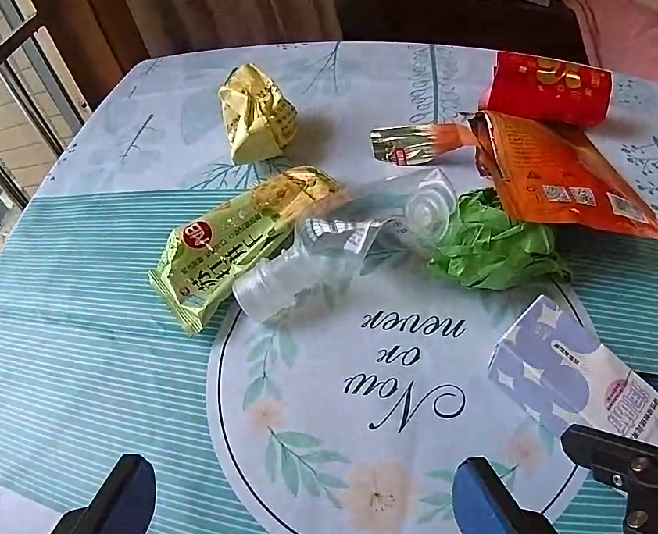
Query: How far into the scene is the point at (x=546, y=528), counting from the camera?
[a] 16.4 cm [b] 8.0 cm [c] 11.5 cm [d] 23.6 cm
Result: [b]
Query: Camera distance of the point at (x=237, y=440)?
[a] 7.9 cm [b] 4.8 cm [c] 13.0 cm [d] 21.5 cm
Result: [d]
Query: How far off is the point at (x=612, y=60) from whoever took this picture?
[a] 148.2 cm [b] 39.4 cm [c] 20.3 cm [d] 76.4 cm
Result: [d]
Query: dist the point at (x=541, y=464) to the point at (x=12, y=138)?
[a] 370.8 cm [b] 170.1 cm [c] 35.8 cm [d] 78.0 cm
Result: [d]
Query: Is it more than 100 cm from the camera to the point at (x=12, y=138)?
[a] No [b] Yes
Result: [a]
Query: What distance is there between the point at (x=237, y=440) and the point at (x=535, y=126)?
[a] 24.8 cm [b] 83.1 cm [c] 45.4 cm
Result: [a]
